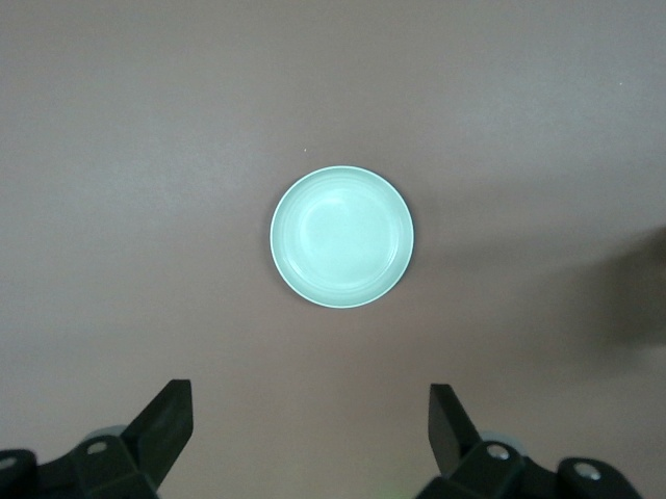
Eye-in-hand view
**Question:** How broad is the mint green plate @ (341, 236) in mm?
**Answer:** approx. 187 millimeters

